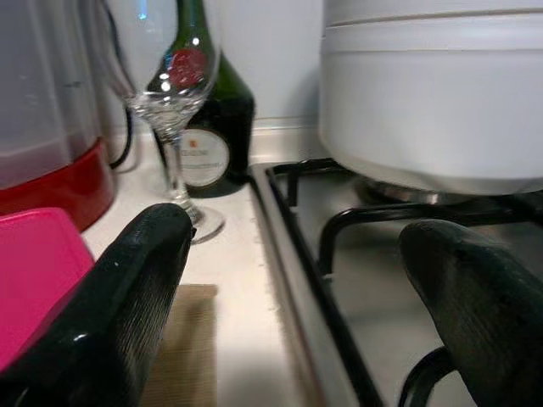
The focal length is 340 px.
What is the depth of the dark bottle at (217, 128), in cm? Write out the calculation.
True size ≈ 12.4 cm
Edges: (210, 196), (225, 58)
Size in the image = √((225 - 210)² + (196 - 58)²) = 139 px
Depth = focal length × true size / size in the image = 340 × 12.4 / 139 = 30.3 cm
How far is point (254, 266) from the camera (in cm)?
21.6
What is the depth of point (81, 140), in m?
0.266
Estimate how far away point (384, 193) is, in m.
0.268
